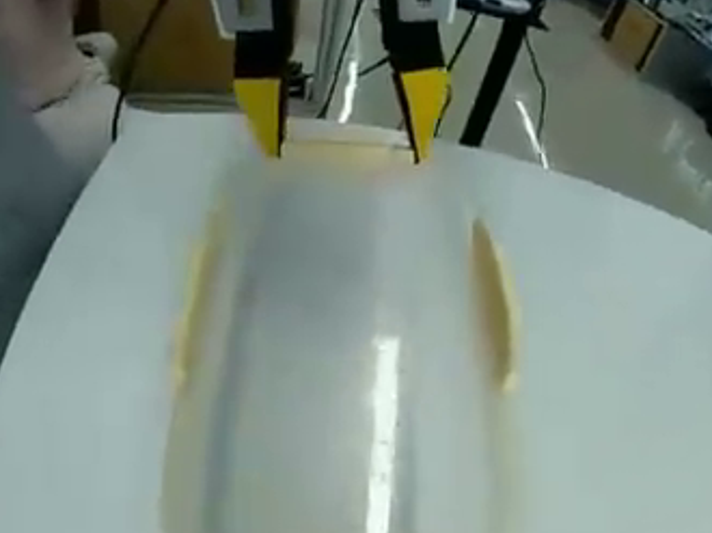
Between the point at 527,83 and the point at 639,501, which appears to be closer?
the point at 639,501

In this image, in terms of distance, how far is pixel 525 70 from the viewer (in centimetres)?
257.1

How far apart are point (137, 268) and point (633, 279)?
43.4 centimetres

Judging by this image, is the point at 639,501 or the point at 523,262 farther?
the point at 523,262

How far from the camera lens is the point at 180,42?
1367 millimetres

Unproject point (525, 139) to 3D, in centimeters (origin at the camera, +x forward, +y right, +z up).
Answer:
(193.4, 76.3, 60.9)

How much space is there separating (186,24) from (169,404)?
1.493 meters

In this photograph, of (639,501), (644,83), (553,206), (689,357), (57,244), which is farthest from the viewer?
(644,83)

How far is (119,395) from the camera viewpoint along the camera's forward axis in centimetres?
23.7

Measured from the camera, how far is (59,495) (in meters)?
0.191

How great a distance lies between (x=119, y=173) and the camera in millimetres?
363

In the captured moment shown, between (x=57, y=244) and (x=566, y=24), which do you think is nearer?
(x=57, y=244)

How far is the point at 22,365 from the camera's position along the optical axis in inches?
9.31

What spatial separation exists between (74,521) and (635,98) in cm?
389.1

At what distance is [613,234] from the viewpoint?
16.80 inches

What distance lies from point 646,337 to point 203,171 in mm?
412

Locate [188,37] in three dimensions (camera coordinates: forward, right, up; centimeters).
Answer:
(135.7, -54.8, 81.8)

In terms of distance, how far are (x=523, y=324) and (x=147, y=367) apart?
0.862ft

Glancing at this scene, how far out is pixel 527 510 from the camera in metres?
0.232

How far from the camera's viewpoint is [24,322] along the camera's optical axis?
0.843 feet

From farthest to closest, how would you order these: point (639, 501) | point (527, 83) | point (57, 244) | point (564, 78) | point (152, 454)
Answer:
1. point (564, 78)
2. point (527, 83)
3. point (57, 244)
4. point (639, 501)
5. point (152, 454)

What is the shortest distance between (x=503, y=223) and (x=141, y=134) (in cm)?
35.2

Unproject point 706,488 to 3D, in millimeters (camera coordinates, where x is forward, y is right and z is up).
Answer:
(257, 292, -160)
